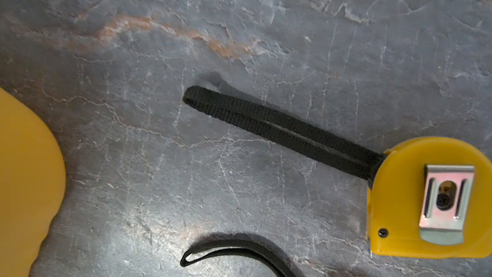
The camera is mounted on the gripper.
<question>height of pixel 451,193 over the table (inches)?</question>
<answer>roughly 1.1 inches</answer>
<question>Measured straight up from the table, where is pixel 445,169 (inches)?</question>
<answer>roughly 1.2 inches</answer>
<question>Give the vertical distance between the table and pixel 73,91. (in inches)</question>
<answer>roughly 0.0 inches</answer>
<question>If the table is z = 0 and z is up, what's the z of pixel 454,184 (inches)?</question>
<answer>roughly 1.2 inches</answer>
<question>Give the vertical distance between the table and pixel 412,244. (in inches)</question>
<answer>roughly 1.1 inches</answer>
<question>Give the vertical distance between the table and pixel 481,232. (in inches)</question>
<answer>roughly 1.1 inches</answer>
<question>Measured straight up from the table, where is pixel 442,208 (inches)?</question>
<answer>roughly 1.1 inches</answer>
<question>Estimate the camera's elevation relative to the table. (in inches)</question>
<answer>roughly 5.9 inches</answer>
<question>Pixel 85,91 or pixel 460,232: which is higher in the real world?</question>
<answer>pixel 460,232</answer>
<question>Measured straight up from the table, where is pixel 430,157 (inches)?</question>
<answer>roughly 1.0 inches</answer>
